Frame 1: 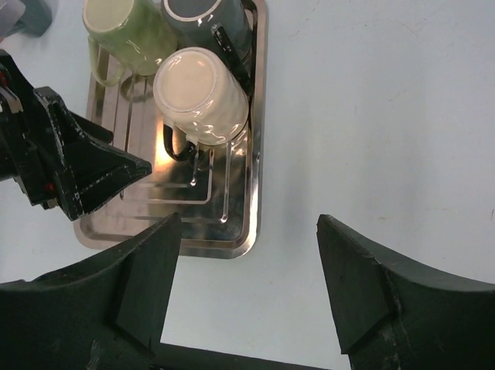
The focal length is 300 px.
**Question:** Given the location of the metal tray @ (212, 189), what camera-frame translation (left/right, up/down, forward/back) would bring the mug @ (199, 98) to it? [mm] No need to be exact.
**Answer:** right: 3; down: 92; forward: 76

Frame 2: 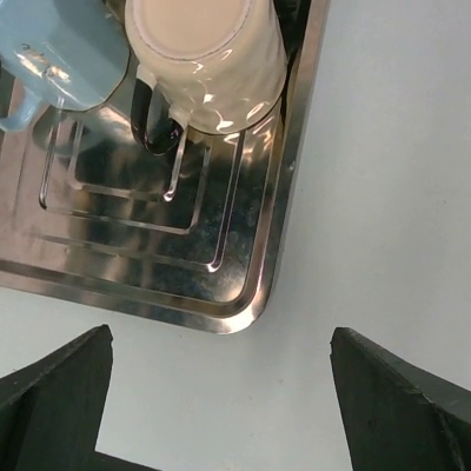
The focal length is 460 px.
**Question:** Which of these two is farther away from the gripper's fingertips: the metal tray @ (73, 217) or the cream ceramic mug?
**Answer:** metal tray

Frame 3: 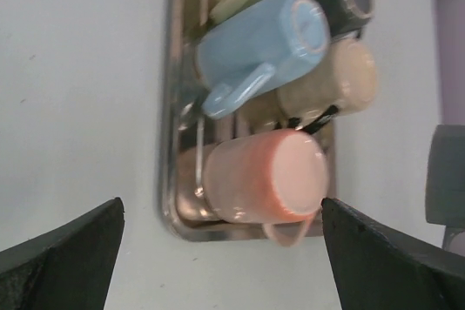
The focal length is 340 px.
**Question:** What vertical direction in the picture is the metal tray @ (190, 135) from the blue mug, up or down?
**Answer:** down

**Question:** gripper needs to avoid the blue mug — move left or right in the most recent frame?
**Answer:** left

